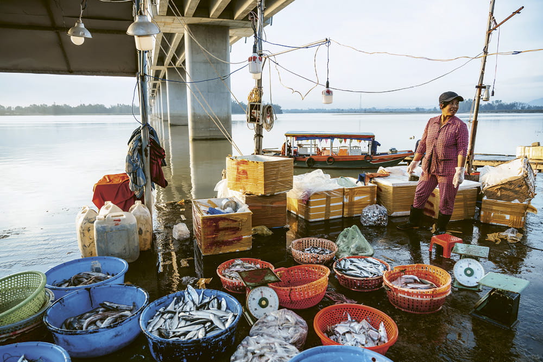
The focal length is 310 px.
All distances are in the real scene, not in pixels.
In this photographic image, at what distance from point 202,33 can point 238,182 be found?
2032 cm

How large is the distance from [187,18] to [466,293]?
2171cm

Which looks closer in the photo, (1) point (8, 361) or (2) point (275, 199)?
(1) point (8, 361)

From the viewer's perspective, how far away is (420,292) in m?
2.98

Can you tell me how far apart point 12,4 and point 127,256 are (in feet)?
17.7

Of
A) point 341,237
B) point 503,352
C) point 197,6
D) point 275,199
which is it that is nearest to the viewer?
point 503,352

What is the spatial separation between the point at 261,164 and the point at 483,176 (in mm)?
4289

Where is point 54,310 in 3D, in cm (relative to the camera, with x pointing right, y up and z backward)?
(-185, -110, -264)

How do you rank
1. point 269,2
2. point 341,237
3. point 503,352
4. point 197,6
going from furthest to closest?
point 197,6 → point 269,2 → point 341,237 → point 503,352

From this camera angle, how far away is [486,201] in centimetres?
559

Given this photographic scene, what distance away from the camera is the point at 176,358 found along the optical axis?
230 centimetres

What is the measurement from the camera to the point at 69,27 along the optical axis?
6500mm

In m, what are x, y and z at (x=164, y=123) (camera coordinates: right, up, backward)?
(-23.44, 12.70, -68.25)

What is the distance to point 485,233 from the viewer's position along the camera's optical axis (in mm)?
5246

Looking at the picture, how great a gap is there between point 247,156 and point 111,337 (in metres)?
4.31

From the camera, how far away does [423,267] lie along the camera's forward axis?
3.54 meters

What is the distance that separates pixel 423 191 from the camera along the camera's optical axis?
16.8 ft

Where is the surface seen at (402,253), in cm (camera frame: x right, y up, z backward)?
(191, -106, -454)

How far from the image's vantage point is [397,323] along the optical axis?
296 cm

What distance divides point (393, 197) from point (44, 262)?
5948 millimetres

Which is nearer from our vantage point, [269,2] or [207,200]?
[207,200]

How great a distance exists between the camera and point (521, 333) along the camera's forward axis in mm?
2793

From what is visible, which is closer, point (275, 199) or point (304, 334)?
point (304, 334)
